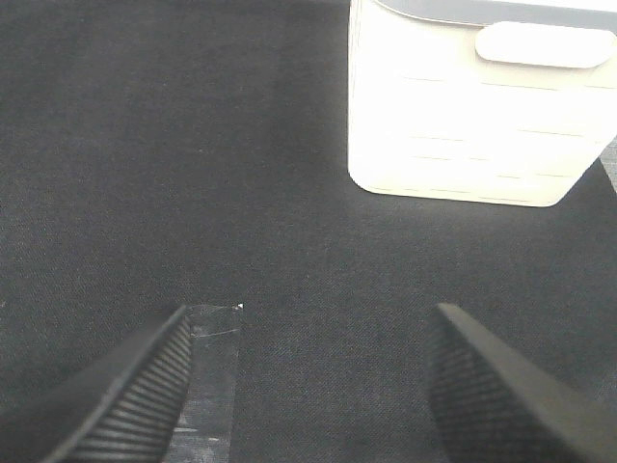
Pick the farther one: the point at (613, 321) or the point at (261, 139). the point at (261, 139)
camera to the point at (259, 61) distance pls 62.3 centimeters
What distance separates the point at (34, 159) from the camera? 48.8 centimeters
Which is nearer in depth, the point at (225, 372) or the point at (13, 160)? the point at (225, 372)
